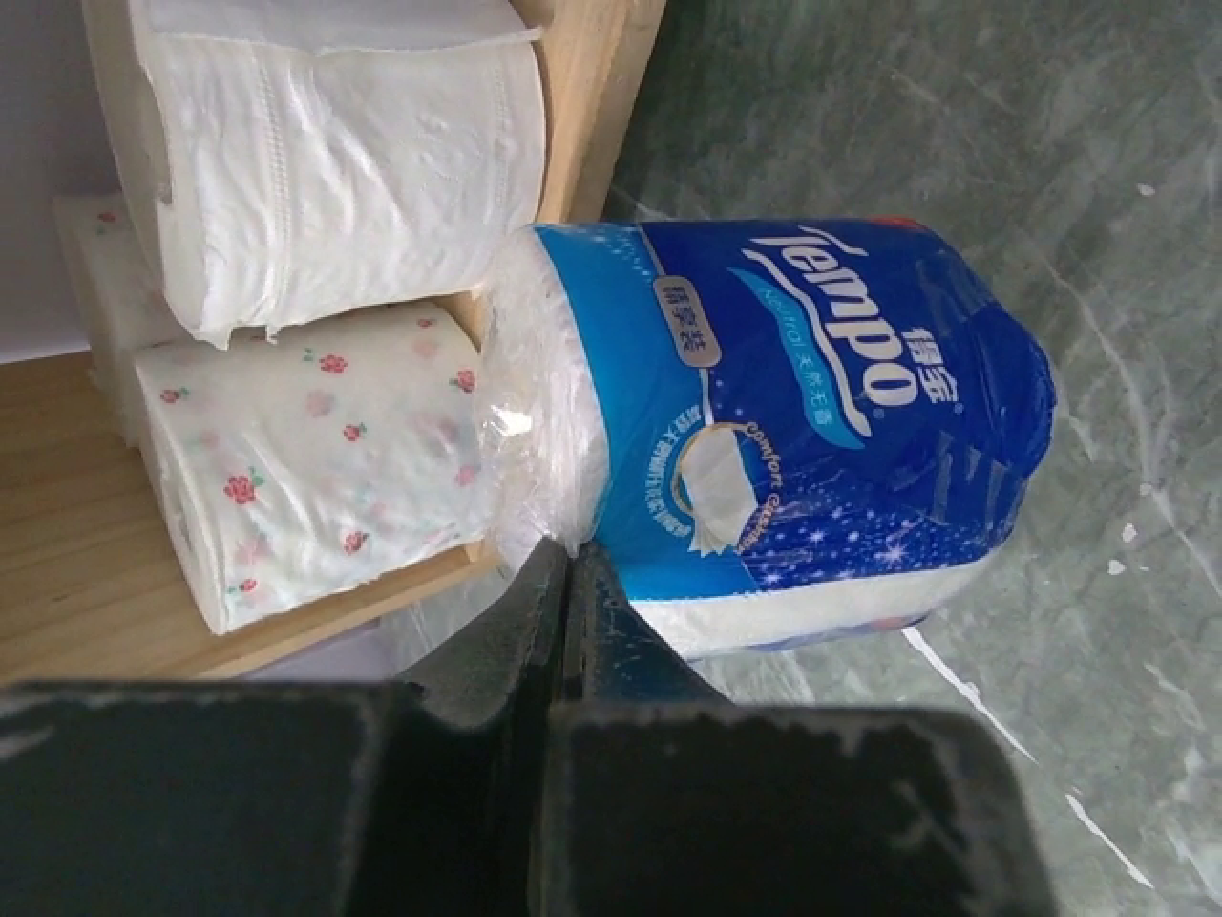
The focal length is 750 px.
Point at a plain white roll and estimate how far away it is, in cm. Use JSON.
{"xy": [327, 155], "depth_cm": 19.0}
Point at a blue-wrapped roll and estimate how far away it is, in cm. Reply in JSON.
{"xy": [802, 402], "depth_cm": 13.1}
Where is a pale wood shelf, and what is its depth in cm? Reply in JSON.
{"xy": [77, 575], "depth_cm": 29.9}
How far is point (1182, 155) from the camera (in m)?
0.168
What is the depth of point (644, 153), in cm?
29.3
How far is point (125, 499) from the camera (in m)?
0.327
